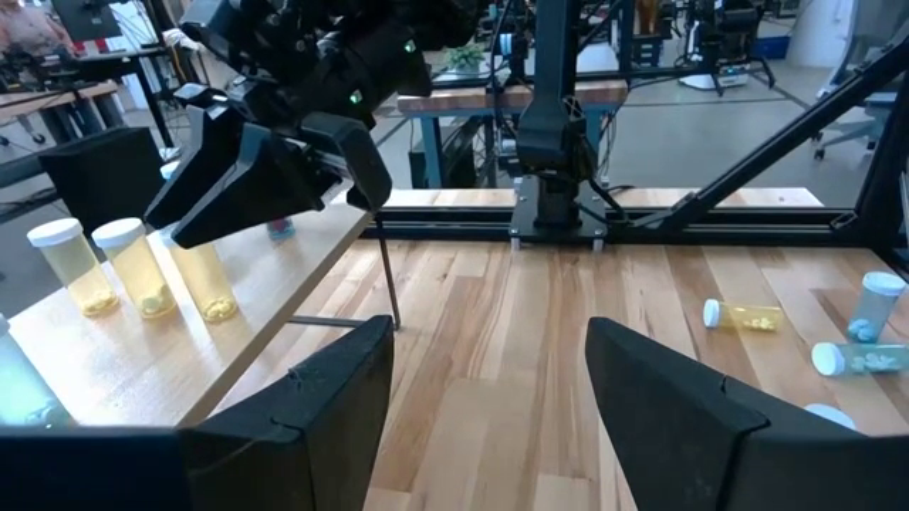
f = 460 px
[request] An instruction says 'move ___ from the medicine bottle seen at column 58, row 239 to reach the yellow bottle seen at column 725, row 314' in the camera's view. Which word would make it wrong, left or right?
[reply] left
[request] After exchanging the positions of the yellow bottle seen at column 725, row 314 and the medicine bottle seen at column 58, row 239, would the camera see the medicine bottle seen at column 58, row 239 as the nearer of the two?
[reply] no
[request] With the origin at the yellow bottle seen at column 725, row 314 and x increasing to the left in the image, is the medicine bottle seen at column 58, row 239's x coordinate positive or negative?
[reply] positive
